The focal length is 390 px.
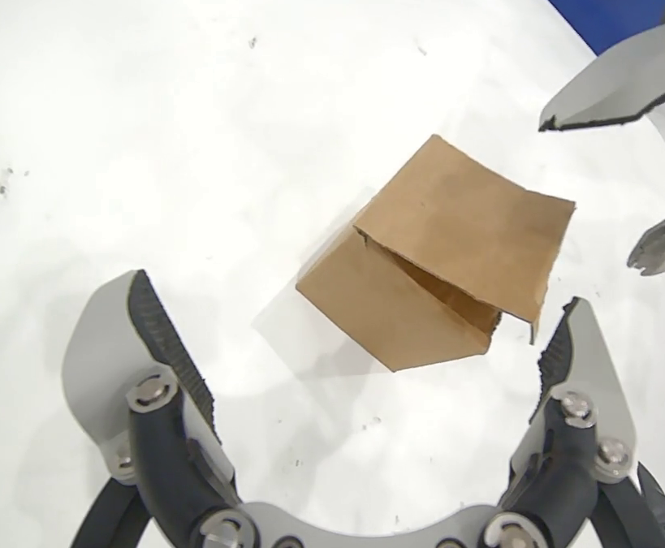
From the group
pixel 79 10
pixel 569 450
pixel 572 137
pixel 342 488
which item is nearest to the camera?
pixel 569 450

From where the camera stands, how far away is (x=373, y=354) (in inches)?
9.03

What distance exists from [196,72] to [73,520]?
24.5 centimetres

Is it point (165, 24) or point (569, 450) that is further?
point (165, 24)

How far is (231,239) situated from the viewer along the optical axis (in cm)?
22.3

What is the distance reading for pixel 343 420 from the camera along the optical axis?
0.700ft

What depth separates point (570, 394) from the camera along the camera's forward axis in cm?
7.7

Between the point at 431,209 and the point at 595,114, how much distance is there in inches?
2.79

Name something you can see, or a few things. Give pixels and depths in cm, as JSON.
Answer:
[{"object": "carton", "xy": [430, 252], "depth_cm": 15.1}]

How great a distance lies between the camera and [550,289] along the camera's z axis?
0.316m

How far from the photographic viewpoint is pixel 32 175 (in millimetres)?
195

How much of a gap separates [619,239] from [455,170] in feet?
1.045

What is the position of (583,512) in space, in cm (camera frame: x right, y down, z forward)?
(4.2, 4.0, 5.9)

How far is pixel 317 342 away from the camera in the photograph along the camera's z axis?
8.78 inches

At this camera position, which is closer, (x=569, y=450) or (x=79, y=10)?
(x=569, y=450)

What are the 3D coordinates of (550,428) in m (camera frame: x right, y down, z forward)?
(0.042, 0.030, 0.071)

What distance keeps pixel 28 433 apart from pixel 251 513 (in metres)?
0.153

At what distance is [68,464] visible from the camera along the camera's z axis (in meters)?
0.164
